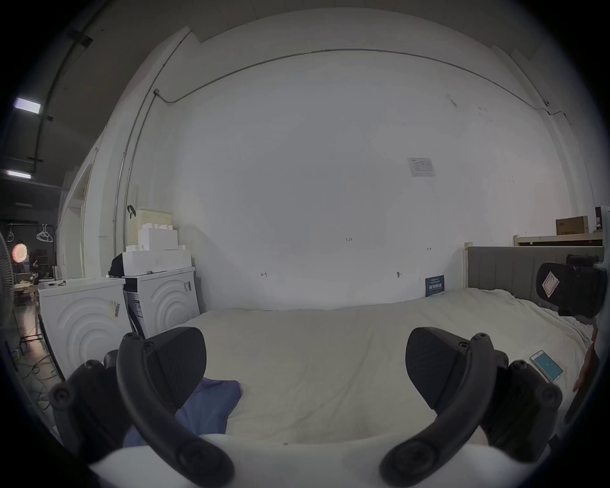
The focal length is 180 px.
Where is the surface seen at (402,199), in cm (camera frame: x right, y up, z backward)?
(70.9, 32.8, -117.7)

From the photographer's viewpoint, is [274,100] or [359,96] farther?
[274,100]

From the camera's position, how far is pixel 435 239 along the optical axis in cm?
112.9

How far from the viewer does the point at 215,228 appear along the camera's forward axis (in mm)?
1405

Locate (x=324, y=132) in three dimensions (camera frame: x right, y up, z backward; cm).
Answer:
(15.4, 90.1, -127.4)

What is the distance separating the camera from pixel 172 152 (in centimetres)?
153.3

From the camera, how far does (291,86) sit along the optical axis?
133.7cm

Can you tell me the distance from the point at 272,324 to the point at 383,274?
0.816m

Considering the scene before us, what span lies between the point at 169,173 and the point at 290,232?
5.132 feet

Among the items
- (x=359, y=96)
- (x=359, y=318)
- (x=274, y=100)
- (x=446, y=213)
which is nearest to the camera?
(x=359, y=318)

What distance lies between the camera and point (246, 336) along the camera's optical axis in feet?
2.616

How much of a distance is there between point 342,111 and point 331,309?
1.607 m

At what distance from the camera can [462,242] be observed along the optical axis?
3.557ft

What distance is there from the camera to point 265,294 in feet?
4.331

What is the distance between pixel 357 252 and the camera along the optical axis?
122.3cm

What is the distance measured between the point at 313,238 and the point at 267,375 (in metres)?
0.934

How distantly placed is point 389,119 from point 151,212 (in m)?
2.108

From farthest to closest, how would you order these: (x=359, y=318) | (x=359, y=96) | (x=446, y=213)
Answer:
(x=359, y=96) > (x=446, y=213) > (x=359, y=318)

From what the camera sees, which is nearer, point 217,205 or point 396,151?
point 396,151

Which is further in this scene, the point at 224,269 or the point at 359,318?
the point at 224,269

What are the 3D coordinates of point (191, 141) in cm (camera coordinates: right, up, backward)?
(-122.1, 111.7, -149.0)

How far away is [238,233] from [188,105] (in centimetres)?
199.0

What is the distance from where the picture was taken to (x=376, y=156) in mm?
1206
